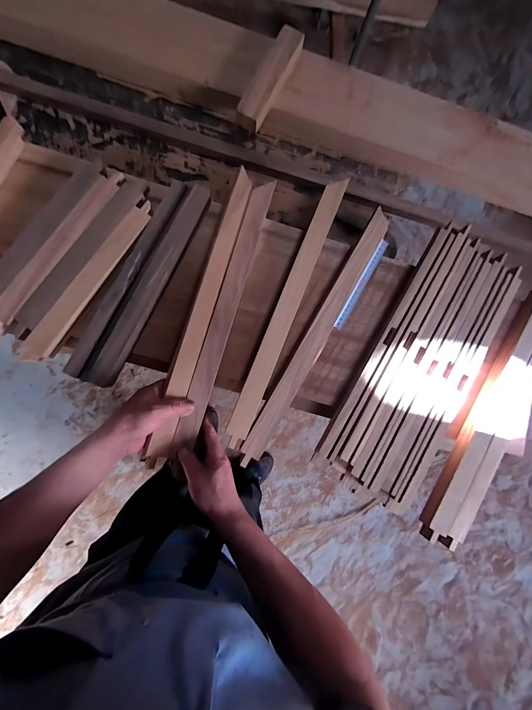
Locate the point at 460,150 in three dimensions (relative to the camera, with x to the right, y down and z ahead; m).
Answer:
(0.406, -0.427, 0.573)

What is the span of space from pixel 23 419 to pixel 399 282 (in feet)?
4.816

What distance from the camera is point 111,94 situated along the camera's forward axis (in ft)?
1.910

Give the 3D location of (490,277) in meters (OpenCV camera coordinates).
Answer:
(0.411, -0.141, 0.500)

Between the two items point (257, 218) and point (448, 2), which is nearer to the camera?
point (257, 218)

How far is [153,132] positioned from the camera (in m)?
0.582

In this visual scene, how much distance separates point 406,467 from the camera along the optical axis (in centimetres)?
45.6

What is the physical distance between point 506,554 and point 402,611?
588 mm

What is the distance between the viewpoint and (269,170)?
0.593 m

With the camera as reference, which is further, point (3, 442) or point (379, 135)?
point (3, 442)

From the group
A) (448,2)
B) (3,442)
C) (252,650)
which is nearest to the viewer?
(252,650)

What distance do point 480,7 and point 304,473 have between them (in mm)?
2630

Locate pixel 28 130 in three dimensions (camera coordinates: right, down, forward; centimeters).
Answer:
(-48.0, -45.4, 55.3)

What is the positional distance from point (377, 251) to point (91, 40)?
28.65 inches

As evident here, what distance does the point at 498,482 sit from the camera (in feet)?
4.647

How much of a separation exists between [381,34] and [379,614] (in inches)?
113.10

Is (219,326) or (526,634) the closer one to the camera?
(219,326)

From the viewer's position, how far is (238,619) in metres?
0.268

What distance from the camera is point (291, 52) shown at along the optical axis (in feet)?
1.780

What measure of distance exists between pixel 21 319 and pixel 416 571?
171.8 cm

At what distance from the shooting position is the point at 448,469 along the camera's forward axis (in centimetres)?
48.5

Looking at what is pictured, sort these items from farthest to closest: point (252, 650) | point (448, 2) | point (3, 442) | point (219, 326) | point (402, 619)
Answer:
point (448, 2) > point (402, 619) > point (3, 442) > point (219, 326) > point (252, 650)

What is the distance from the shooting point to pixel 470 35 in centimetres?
155.8
